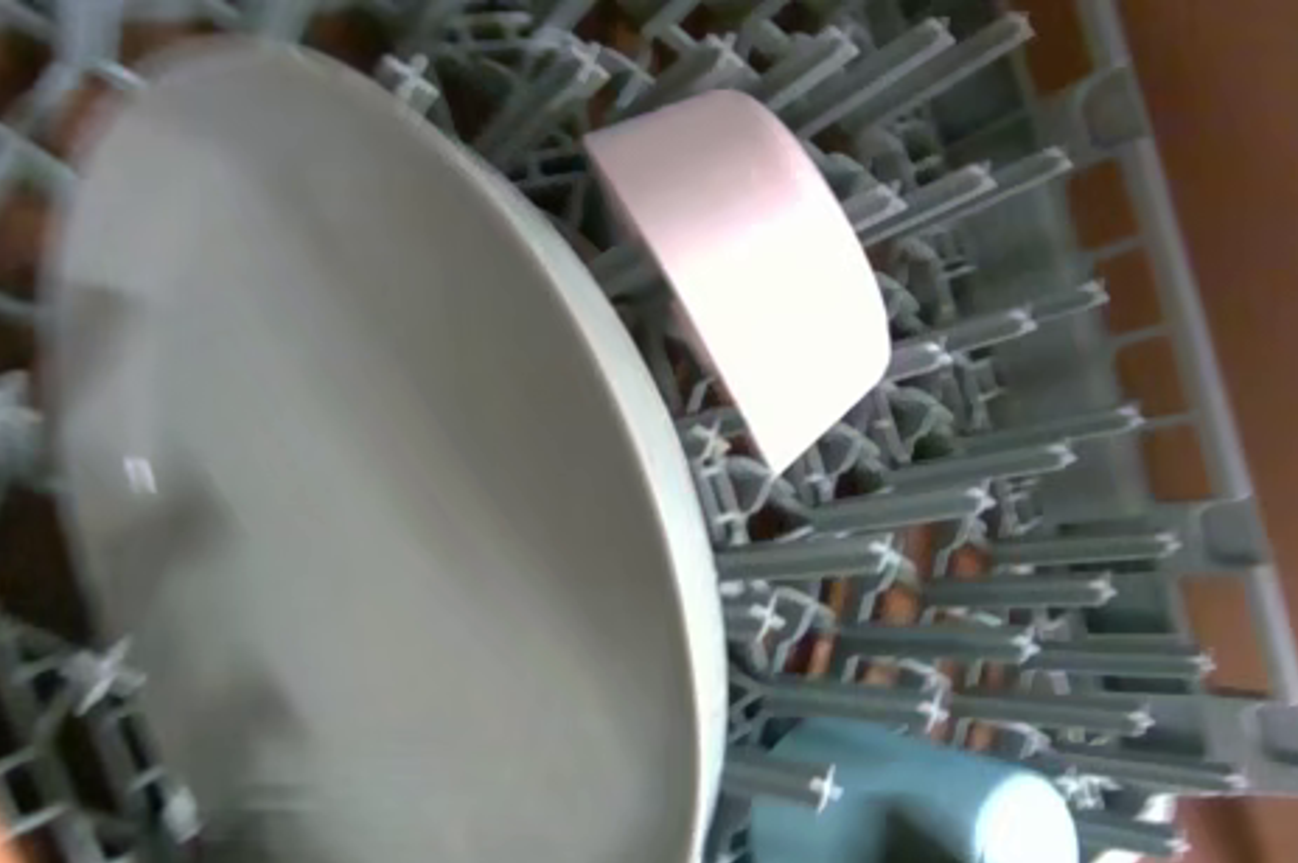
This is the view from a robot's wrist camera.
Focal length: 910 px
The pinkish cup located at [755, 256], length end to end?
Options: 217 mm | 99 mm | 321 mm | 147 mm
99 mm
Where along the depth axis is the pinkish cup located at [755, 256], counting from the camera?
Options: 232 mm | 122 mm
232 mm
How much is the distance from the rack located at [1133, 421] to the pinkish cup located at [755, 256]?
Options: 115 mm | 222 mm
222 mm
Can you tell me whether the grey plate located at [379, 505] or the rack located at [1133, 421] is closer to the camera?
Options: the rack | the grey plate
the grey plate
